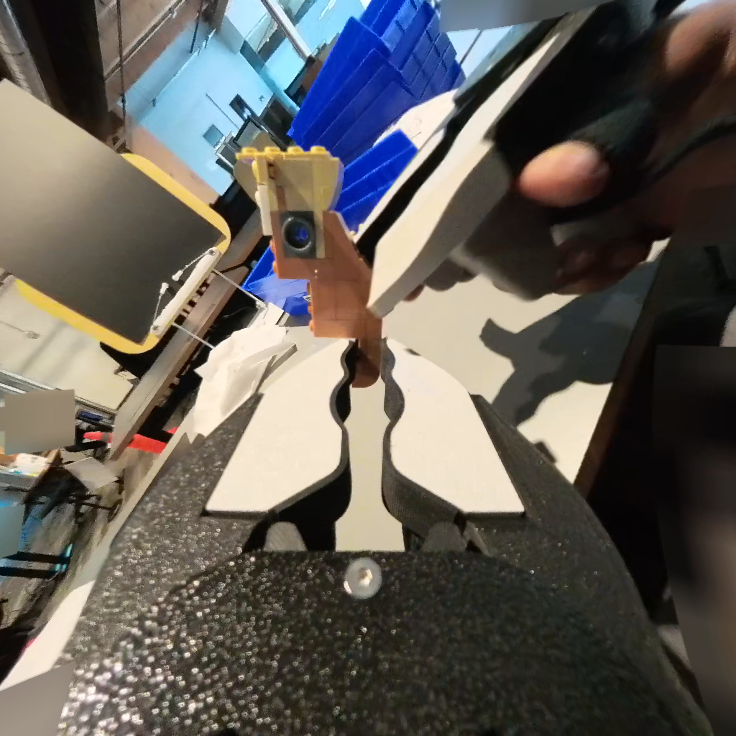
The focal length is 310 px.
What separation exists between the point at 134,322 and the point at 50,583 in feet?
16.576

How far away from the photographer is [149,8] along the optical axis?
471.6cm

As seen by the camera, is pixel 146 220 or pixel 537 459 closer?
pixel 537 459

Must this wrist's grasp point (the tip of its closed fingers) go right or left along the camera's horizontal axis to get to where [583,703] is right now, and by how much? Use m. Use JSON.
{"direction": "right", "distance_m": 0.027}

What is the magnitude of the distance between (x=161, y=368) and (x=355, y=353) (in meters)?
2.103

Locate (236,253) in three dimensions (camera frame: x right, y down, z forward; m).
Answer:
(-0.813, -0.709, 1.907)

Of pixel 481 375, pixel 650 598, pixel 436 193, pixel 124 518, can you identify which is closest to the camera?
pixel 436 193

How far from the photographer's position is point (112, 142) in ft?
16.365

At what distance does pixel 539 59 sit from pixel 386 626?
0.141 m

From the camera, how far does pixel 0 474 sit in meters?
2.891

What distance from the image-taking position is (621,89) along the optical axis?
3.35 inches

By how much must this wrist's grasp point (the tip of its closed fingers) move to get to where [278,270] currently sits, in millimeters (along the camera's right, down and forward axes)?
(-33, -26, -27)

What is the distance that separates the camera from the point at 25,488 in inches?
117.19

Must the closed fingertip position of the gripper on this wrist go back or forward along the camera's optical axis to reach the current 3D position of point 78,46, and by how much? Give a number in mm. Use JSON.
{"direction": "forward", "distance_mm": 2848}

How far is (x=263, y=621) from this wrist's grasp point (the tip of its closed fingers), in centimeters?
11.0

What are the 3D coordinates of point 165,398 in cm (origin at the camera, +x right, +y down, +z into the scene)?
(-115.1, 17.6, 175.7)

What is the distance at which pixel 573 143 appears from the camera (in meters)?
0.087

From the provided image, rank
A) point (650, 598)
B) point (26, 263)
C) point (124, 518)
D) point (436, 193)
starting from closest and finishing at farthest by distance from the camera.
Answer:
point (436, 193) < point (650, 598) < point (26, 263) < point (124, 518)

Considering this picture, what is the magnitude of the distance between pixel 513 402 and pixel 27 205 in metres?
0.845

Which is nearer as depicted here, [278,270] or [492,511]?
[492,511]

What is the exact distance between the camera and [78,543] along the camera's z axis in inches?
146.39

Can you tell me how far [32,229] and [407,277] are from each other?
0.794 m

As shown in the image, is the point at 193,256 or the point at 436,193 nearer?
the point at 436,193

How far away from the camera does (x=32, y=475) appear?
3059 millimetres

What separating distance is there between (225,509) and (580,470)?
0.625 feet

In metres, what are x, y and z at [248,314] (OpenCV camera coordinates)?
(-0.700, -0.314, 1.811)

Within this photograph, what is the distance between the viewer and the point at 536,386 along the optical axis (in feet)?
0.711
